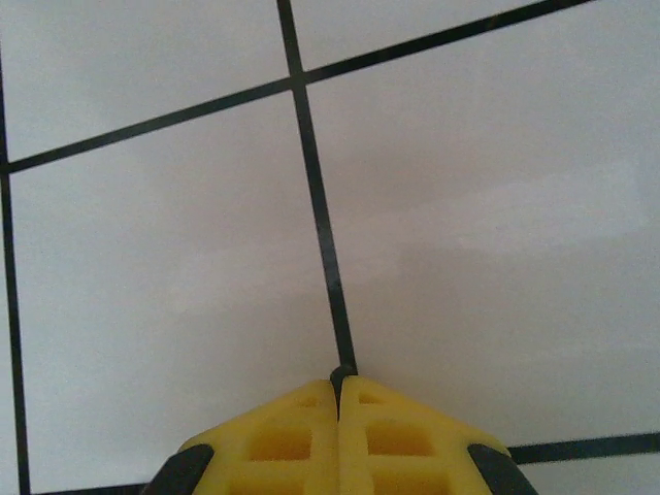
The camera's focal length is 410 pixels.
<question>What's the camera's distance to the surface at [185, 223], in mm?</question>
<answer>113 mm.</answer>
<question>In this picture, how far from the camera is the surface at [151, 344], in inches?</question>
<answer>4.4 in.</answer>
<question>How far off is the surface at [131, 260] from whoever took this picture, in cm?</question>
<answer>11.5 cm.</answer>
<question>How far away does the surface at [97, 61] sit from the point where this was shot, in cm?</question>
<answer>12.5 cm.</answer>
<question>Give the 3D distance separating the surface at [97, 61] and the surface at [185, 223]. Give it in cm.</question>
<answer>6.2 cm.</answer>
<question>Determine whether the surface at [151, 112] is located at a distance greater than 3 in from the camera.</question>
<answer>Yes.</answer>
